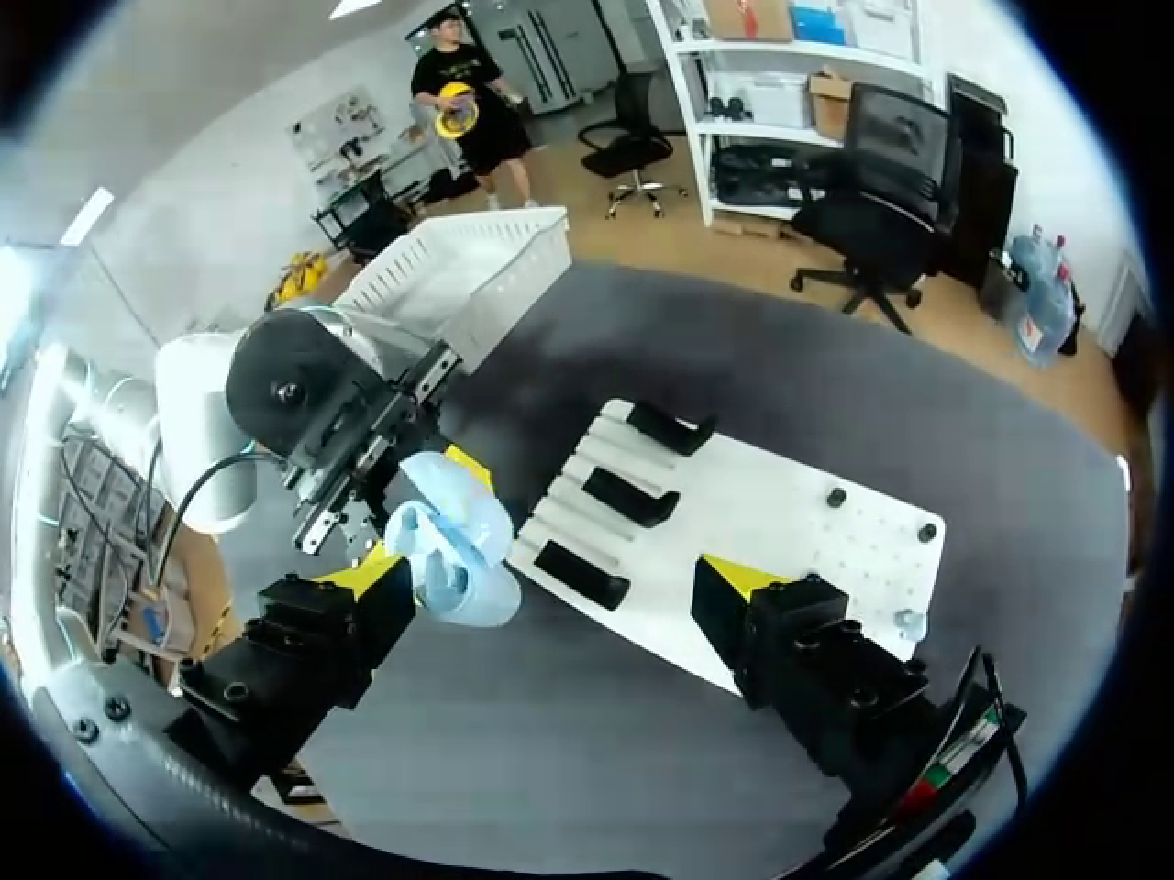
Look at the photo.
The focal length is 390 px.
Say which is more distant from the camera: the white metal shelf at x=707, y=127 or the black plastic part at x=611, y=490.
The white metal shelf sits farther back.
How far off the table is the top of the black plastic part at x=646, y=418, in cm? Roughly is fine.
Its top is 4 centimetres up.
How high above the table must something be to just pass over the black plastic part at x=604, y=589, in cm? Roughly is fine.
Its top is 4 centimetres up.
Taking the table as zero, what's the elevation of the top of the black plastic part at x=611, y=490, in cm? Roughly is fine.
It reaches 4 centimetres.
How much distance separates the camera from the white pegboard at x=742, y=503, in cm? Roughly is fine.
Roughly 24 centimetres.
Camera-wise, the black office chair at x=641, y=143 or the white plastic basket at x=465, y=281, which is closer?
Going with the white plastic basket.
